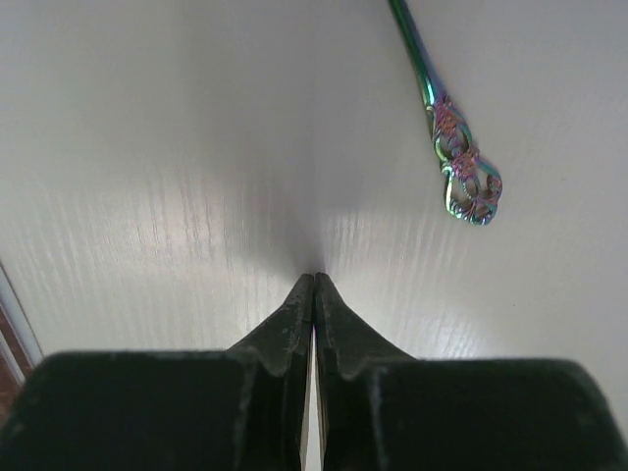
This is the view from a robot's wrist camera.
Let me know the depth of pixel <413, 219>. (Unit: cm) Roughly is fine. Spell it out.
Fourteen centimetres.

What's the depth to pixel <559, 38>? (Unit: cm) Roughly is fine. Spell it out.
Eleven centimetres.

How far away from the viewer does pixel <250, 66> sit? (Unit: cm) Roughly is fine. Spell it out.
Eleven centimetres.

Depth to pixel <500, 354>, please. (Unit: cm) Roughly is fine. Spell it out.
Eighteen centimetres.

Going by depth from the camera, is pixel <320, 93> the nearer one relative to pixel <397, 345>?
Yes.

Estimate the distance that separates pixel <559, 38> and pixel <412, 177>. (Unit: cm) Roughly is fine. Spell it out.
Six centimetres.

